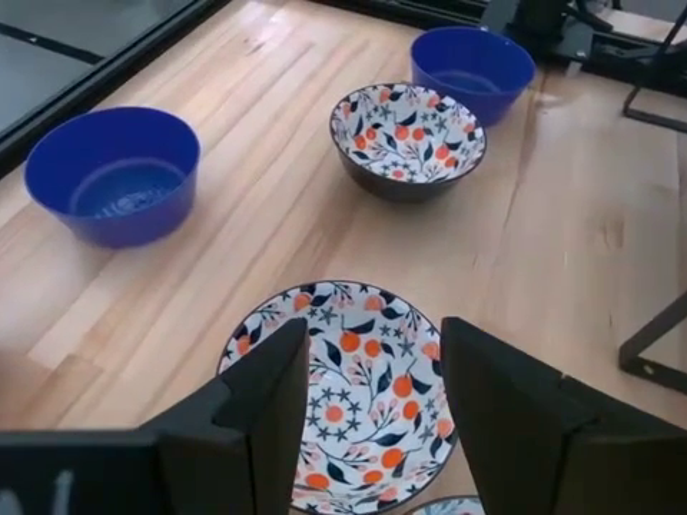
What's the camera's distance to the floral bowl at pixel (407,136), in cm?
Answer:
~40.0cm.
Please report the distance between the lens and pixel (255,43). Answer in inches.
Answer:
~20.4in.
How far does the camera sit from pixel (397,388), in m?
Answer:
~0.265m.
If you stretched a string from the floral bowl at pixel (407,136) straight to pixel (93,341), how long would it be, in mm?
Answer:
~287mm.
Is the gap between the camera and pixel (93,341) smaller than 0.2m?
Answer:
No.
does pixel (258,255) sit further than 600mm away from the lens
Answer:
No.
